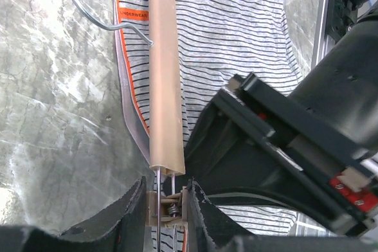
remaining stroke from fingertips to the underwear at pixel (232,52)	19.6cm
